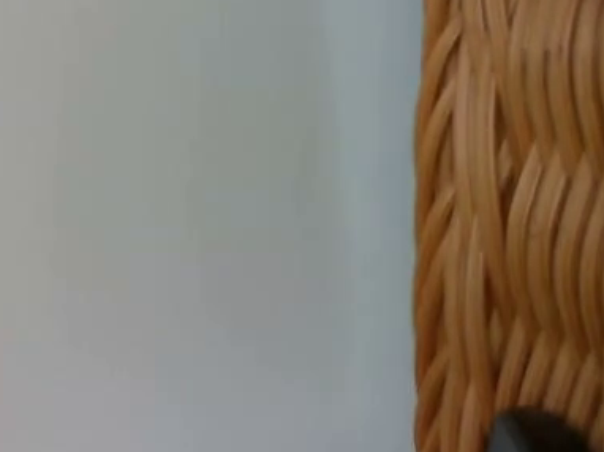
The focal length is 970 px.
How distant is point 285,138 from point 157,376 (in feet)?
0.298

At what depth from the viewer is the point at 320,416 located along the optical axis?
337 millimetres

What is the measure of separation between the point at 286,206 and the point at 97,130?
0.073m

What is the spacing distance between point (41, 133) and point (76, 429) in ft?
0.289

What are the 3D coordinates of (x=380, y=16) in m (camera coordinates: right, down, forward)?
(0.029, -0.077, 0.355)

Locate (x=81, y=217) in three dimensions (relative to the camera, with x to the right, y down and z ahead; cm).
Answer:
(-6.6, -0.3, 28.7)

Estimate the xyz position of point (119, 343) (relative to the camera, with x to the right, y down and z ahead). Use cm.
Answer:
(-5.6, 3.6, 29.5)

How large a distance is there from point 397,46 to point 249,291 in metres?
0.109

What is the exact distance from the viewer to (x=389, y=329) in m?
0.355

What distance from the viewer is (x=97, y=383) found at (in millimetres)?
290

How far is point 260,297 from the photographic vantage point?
1.061 feet

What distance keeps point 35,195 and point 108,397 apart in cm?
6.5

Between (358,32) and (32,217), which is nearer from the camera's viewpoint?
(32,217)

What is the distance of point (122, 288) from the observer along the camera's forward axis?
0.967 ft

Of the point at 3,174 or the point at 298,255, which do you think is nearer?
the point at 3,174

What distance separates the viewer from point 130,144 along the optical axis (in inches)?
11.66

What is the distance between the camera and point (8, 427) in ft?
0.902

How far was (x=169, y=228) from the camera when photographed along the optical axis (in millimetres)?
304

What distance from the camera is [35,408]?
280 mm

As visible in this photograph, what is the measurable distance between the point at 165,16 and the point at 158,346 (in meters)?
0.104
